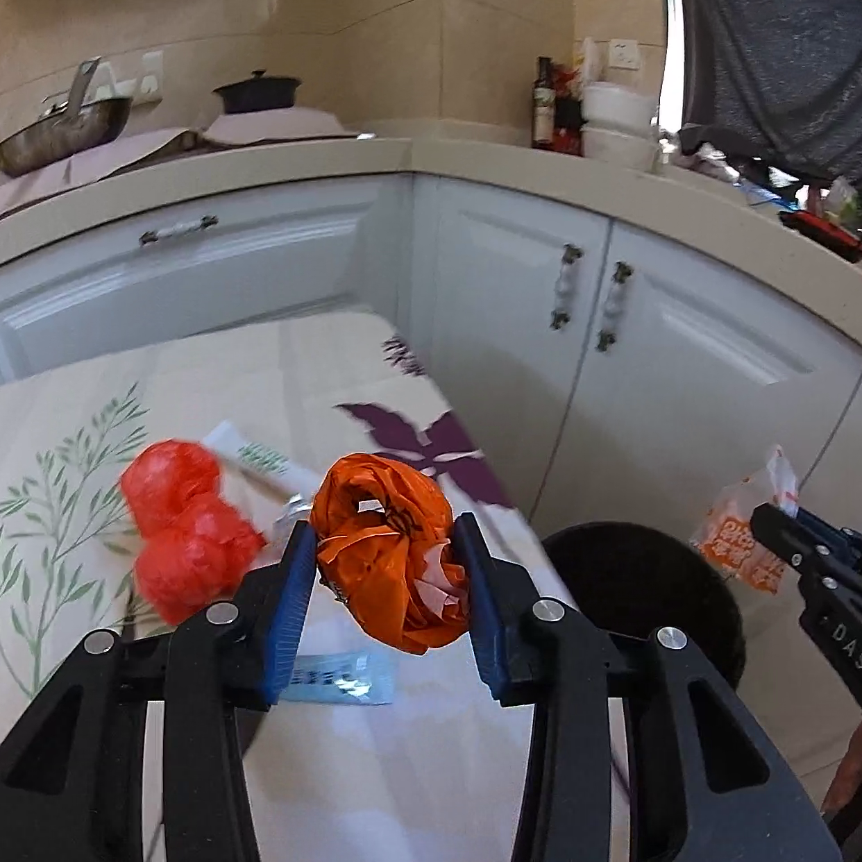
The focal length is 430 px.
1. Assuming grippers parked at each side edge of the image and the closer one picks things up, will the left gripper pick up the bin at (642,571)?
No
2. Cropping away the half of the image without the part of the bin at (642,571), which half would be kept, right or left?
Right
